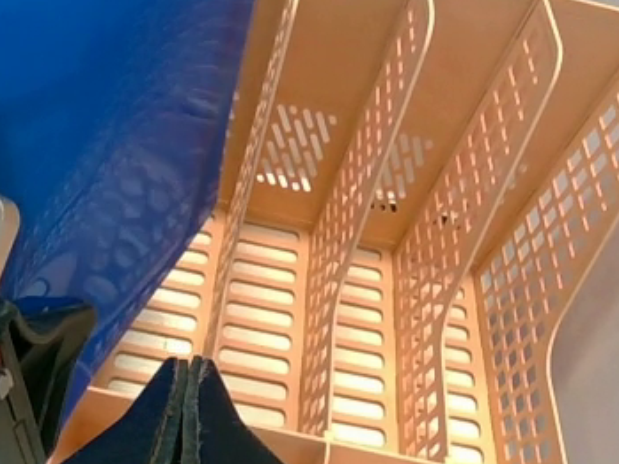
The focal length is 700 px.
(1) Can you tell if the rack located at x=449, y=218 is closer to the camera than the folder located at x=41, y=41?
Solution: no
